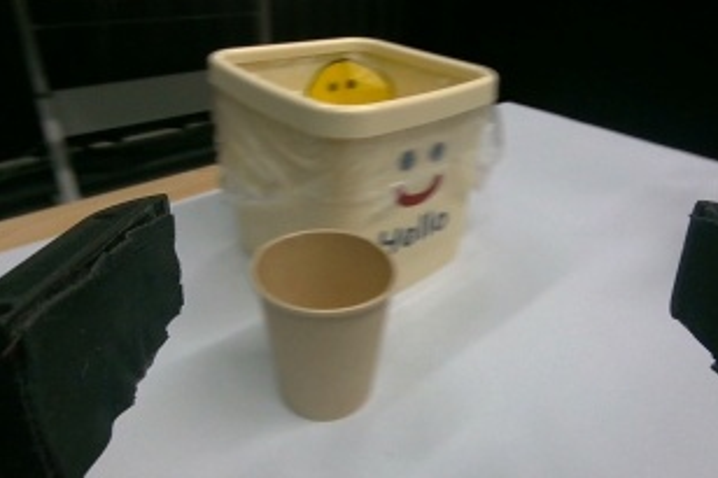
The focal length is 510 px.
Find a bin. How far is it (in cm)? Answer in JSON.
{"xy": [369, 169], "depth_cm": 29.4}
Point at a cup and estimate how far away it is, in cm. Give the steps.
Location: (320, 269)
Opposite edges: (313, 231), (356, 410)
Apparent size = √((356 - 313)² + (410 - 231)²) = 184 px
Real size ≈ 9.9 cm
Distance = focal length × real size / apparent size = 510 × 9.9 / 184 = 27.4 cm
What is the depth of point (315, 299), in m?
0.301
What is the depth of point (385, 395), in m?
0.287
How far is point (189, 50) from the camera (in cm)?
195.0
